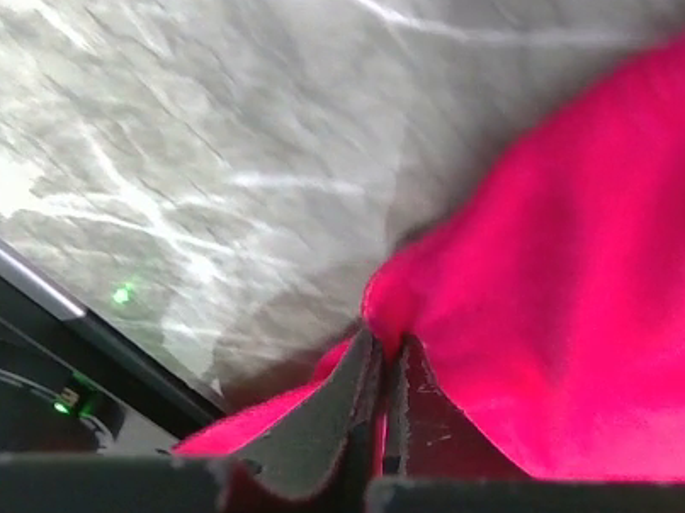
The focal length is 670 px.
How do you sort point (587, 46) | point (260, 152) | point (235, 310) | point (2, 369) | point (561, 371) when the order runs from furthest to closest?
point (2, 369) → point (235, 310) → point (561, 371) → point (260, 152) → point (587, 46)

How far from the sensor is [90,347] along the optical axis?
217 millimetres

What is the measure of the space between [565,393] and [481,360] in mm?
23

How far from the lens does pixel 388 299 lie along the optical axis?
0.146 meters

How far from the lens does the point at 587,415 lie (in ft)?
0.545

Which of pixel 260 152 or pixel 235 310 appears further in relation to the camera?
pixel 235 310

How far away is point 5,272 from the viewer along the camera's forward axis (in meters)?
0.194

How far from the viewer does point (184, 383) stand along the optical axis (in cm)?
22.8

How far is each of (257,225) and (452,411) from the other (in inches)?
2.75

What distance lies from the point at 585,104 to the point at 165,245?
104 mm

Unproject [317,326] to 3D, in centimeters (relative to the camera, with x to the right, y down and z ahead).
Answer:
(-0.6, 1.9, 17.7)

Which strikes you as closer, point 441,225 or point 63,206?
point 441,225

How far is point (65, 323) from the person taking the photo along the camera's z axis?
208 mm

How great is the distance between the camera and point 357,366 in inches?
4.70

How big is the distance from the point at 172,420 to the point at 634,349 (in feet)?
0.537

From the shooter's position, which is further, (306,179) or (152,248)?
(152,248)

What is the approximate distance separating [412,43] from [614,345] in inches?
3.20

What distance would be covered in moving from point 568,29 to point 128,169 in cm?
9.4

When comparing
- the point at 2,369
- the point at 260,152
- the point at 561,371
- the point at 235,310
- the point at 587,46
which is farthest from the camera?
the point at 2,369

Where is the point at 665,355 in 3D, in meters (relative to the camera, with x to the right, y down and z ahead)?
(0.071, 0.022, 0.138)

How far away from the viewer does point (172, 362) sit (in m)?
0.217

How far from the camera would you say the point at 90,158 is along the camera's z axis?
145 mm

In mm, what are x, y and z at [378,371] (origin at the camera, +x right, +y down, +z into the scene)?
(7, 20, 117)
